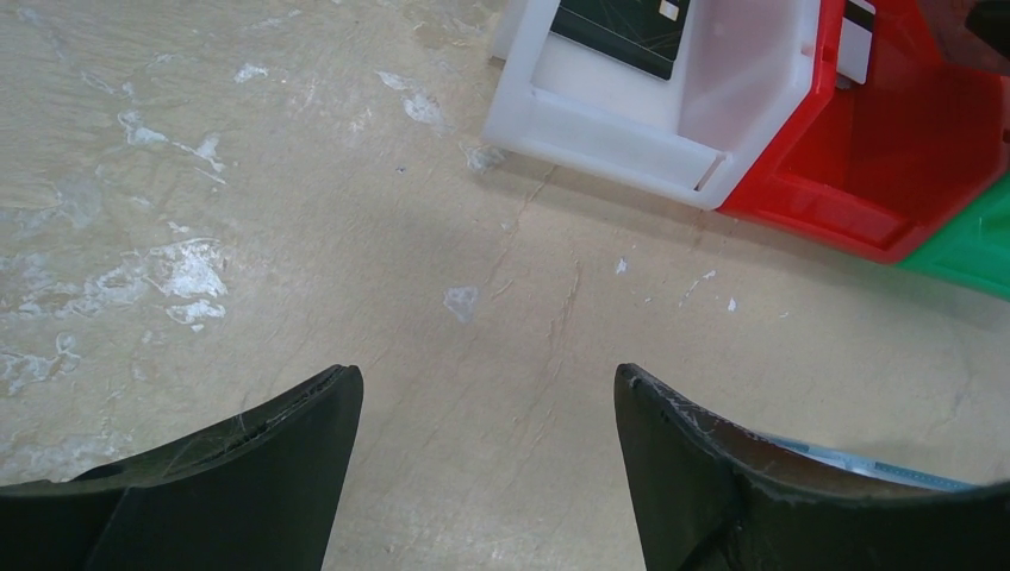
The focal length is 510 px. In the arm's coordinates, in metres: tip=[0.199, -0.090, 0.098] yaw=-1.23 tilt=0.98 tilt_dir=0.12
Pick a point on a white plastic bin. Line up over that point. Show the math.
White plastic bin: at (671, 137)
Spot straight below the gripper: (436, 366)
Gap right in the image ~ 0.091 m
Gap up in the image ~ 0.099 m
Image right, in the arm's axes = (cos(yaw), sin(yaw)) = (cos(-1.23), sin(-1.23)) = (0.334, -0.942)
Image up, in the arm's axes = (-sin(yaw), cos(yaw)) = (0.942, 0.334)
Move = gap right * image right + gap up * image up = 0.091 * (0.334, -0.942) + 0.099 * (0.942, 0.334) = (0.124, -0.053) m
Goal = tip + move = (0.199, -0.090) + (0.124, -0.053) = (0.323, -0.143) m
Length of the move = sqrt(0.124**2 + (-0.053)**2) = 0.135 m
Lined up already (within 0.02 m)? 0.135 >= 0.02, so no
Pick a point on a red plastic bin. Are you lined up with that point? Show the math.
Red plastic bin: at (885, 154)
Spot straight below the gripper: (436, 366)
Gap right in the image ~ 0.249 m
Gap up in the image ~ 0.118 m
Image right, in the arm's axes = (cos(yaw), sin(yaw)) = (cos(-1.23), sin(-1.23)) = (0.334, -0.942)
Image up, in the arm's axes = (-sin(yaw), cos(yaw)) = (0.942, 0.334)
Move = gap right * image right + gap up * image up = 0.249 * (0.334, -0.942) + 0.118 * (0.942, 0.334) = (0.194, -0.195) m
Goal = tip + move = (0.199, -0.090) + (0.194, -0.195) = (0.393, -0.285) m
Length of the move = sqrt(0.194**2 + (-0.195)**2) = 0.275 m
Lined up (within 0.02 m)? 0.275 >= 0.02, so no
